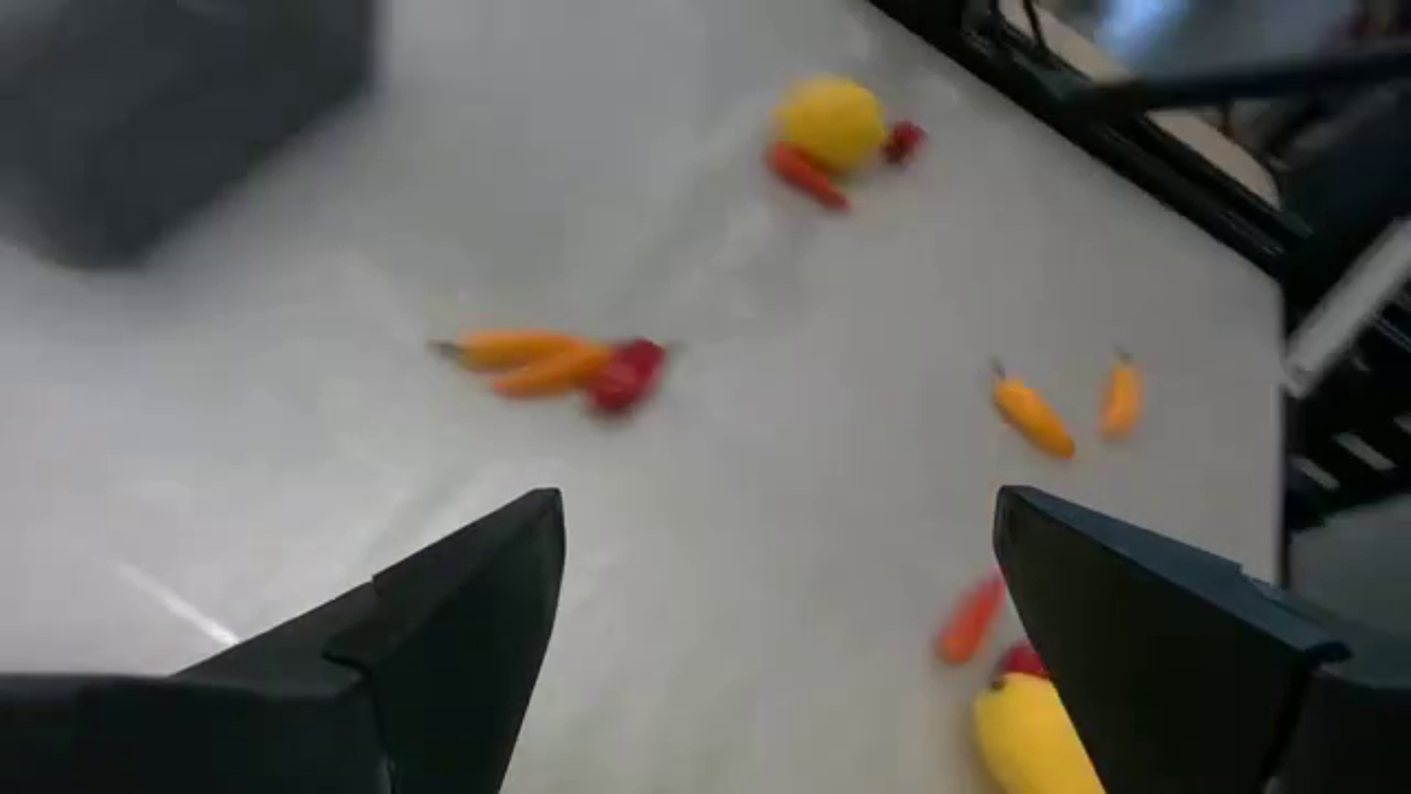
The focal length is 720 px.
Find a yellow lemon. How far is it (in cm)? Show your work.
Pixel: (830, 120)
Endpoints: (787, 93), (878, 147)
Span in pixels = sqrt((878 - 787)^2 + (147 - 93)^2) = 106 px
Physical span ≈ 6.3 cm
Depth = focal length * physical span / span in pixels = 720 * 6.3 / 106 = 42.8 cm
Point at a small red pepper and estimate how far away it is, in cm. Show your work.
Pixel: (629, 376)
Endpoints: (603, 411), (653, 341)
Span in pixels = sqrt((653 - 603)^2 + (411 - 341)^2) = 86 px
Physical span ≈ 3.8 cm
Depth = focal length * physical span / span in pixels = 720 * 3.8 / 86 = 31.8 cm
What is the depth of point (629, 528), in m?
0.297
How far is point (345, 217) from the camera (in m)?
0.321
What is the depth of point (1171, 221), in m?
0.554
